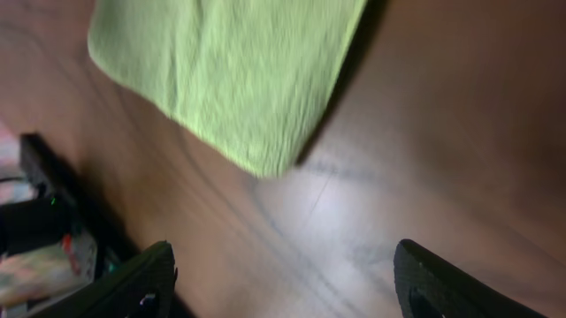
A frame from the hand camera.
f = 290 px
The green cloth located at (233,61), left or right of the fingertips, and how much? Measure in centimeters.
left: 3.5 cm
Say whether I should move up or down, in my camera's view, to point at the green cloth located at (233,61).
up
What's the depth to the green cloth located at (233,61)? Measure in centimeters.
20.8 cm
